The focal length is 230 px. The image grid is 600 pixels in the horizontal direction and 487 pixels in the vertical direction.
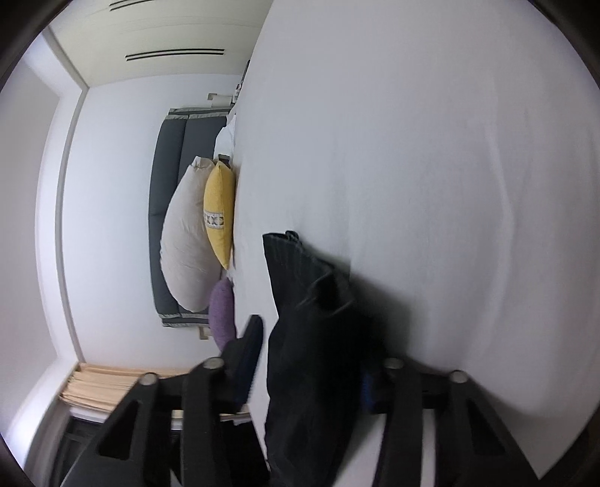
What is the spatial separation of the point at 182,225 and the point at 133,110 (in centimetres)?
209.2

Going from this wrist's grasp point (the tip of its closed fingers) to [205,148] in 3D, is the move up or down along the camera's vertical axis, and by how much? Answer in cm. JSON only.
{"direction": "up", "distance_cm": 116.5}

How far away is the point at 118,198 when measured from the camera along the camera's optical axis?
1869 millimetres

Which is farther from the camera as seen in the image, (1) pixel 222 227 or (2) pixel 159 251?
(2) pixel 159 251

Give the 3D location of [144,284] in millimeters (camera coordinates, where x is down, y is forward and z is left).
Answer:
(257, 2110, 1740)

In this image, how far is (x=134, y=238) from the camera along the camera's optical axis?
2003 mm

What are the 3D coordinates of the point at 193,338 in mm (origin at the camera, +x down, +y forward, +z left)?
(898, 2387, 1285)

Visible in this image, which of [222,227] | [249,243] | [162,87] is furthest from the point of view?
[162,87]

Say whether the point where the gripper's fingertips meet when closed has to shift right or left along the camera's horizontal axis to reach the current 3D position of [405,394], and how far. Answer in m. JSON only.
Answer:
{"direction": "right", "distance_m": 0.031}

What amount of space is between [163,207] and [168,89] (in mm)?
1613

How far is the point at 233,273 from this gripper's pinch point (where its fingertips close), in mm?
998

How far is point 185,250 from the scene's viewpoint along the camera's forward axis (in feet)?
4.614

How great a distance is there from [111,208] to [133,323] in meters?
1.342

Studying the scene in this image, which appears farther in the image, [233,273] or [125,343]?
[125,343]

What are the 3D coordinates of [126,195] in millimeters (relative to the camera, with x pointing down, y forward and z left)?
(-720, 1904, 1923)

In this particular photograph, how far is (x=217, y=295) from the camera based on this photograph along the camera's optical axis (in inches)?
47.48

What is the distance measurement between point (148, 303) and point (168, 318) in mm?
312

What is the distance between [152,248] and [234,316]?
59.74 inches

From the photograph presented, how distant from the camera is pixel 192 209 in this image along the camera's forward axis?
1280mm

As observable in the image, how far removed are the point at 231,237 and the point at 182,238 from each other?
0.571 m

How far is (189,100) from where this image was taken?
2016 mm

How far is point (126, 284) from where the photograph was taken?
2.022 meters

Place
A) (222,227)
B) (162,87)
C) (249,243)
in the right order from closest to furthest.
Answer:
(249,243), (222,227), (162,87)

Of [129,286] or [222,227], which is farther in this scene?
[129,286]

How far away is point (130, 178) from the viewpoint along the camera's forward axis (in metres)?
1.897

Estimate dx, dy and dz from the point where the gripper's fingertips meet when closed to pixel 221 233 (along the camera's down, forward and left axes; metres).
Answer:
(-0.161, 0.868, 0.370)

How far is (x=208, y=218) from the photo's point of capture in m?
1.003
